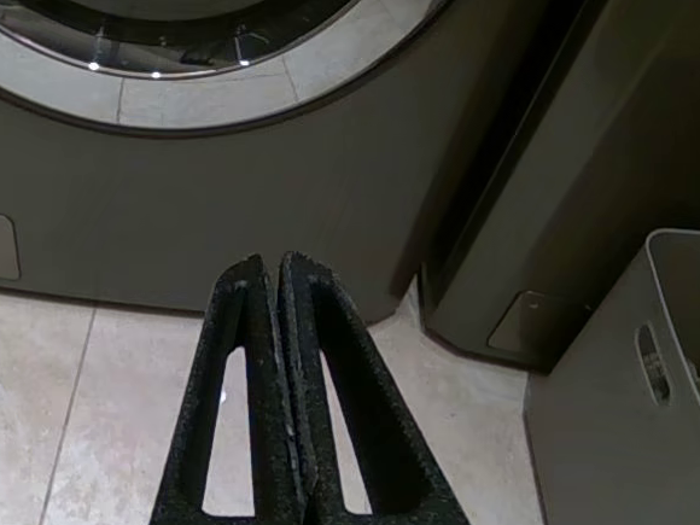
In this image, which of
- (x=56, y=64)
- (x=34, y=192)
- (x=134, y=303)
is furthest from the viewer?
(x=134, y=303)

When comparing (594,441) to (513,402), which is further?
(513,402)

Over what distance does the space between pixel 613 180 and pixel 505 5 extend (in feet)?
0.69

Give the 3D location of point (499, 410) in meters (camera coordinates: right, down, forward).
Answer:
(0.177, 0.181, 1.003)

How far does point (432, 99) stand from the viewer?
0.76 meters

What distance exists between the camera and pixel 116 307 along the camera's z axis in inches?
37.75

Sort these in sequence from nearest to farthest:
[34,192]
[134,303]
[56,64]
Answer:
[56,64] < [34,192] < [134,303]

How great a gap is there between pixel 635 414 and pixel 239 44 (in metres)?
0.49

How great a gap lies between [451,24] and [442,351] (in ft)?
1.52

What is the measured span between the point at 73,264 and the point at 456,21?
0.49 meters

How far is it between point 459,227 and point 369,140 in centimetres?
21.5

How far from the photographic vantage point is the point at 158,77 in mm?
691

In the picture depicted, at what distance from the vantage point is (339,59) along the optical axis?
2.298 ft

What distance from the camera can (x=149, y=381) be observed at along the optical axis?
0.90 meters

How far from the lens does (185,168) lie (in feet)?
2.58

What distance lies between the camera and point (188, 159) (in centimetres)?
77.9

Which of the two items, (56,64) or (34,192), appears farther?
(34,192)

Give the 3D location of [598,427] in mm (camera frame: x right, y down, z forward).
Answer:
(240, 164, 829)

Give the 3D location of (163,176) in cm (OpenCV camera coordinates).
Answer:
(-19.1, -8.9, 79.3)

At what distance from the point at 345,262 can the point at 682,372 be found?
35.8 cm

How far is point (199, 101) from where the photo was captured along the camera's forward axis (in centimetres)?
71.6

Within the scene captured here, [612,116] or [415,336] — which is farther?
[415,336]

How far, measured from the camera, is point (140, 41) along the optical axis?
67.5 centimetres
